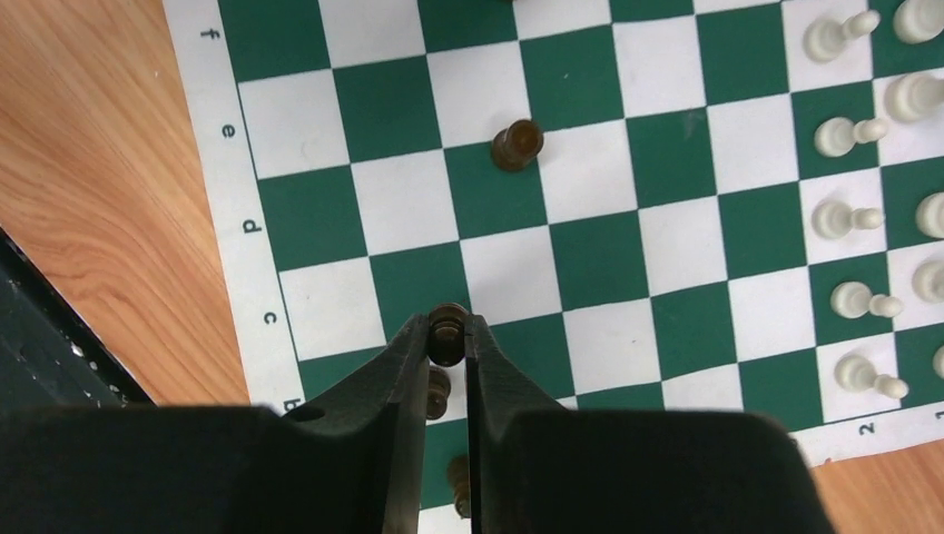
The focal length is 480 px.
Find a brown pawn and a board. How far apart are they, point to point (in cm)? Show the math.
Brown pawn: at (515, 144), depth ≈ 16.3 cm
Board: at (640, 264), depth ≈ 20.1 cm
Difference in the image plane ≈ 7.0 cm
Depth difference = 20.1 − 16.3 = 3.8 cm
Total distance = √(difference in the image plane² + depth difference²) = √(7.0² + 3.8²) = 8.0 cm
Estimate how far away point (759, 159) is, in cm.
20.1
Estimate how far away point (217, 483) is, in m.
0.031
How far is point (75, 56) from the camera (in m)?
0.178
